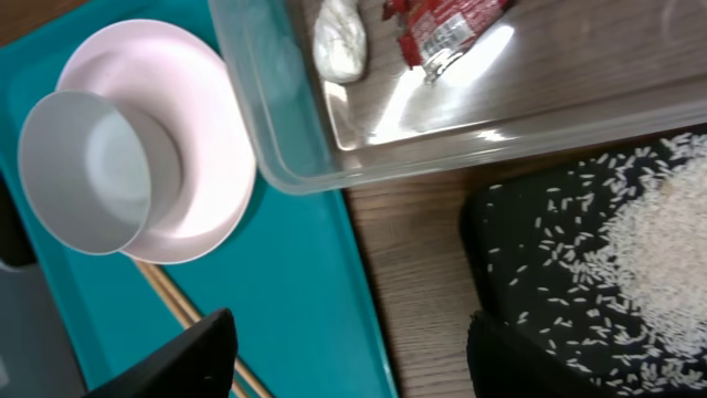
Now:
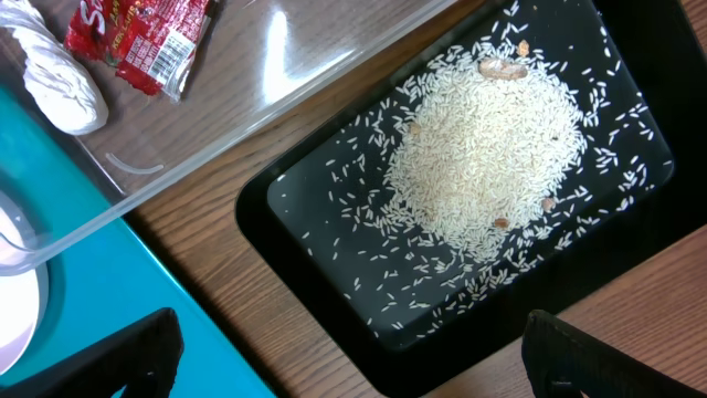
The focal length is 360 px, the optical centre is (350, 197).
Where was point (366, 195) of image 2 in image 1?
[575, 235]
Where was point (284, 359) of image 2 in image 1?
[412, 358]
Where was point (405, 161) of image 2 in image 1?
[638, 218]
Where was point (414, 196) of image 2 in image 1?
[631, 256]
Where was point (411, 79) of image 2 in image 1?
[685, 135]
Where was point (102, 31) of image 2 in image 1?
out of view
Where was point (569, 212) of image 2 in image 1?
out of view
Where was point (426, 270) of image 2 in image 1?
[605, 334]
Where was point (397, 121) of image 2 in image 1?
[646, 173]
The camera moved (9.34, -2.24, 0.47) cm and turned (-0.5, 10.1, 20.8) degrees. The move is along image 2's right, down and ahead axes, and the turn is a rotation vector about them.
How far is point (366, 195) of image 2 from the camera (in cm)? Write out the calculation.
Match in image 1: (575, 235)
Lens distortion: small
Corrected for the turn = (575, 235) rotated by (0.5, -10.1, -20.8) degrees = (494, 164)
Shift in x = 494 - 366 = 128 px
Pixels from centre = 494 - 350 = 144 px
Depth = (focal length × move right - pixels from centre × move ahead) / shift = (360 × 9.34 - 144 × 0.47) / 128 = (3362.4 - 67.68) / 128 = 3294.72 / 128 = 25.7 cm
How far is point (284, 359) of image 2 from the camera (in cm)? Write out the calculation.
Match in image 1: (412, 358)
Lens distortion: small
Corrected for the turn = (412, 358) rotated by (0.5, -10.1, -20.8) degrees = (400, 330)
Shift in x = 400 - 284 = 116 px
Pixels from centre = 400 - 350 = 50 px
Depth = (focal length × move right - pixels from centre × move ahead) / shift = (360 × 9.34 - 50 × 0.47) / 116 = (3362.4 - 23.5) / 116 = 3338.9 / 116 = 28.8 cm
